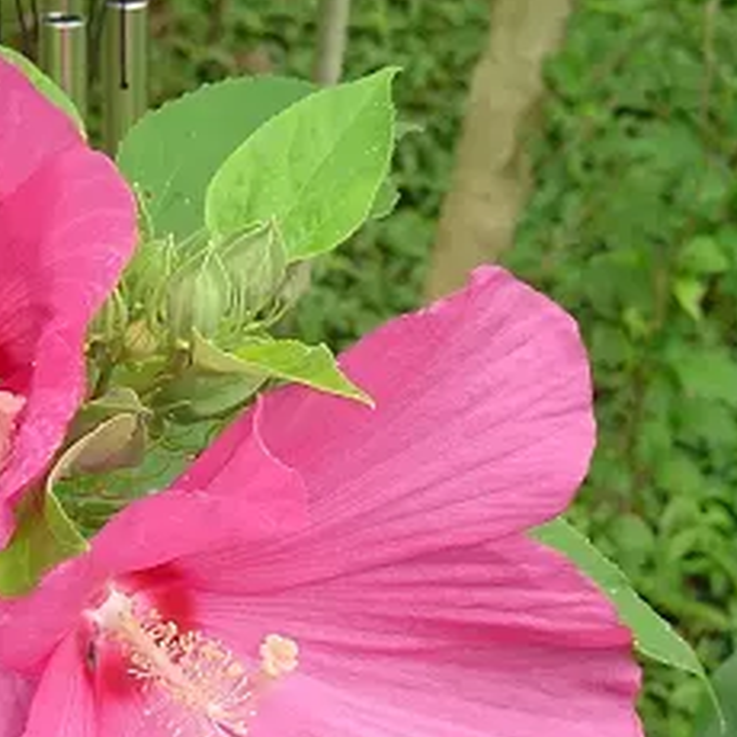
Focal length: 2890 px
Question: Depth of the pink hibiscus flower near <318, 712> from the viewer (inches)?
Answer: 22.3 in

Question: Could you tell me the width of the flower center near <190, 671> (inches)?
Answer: 0.7 in

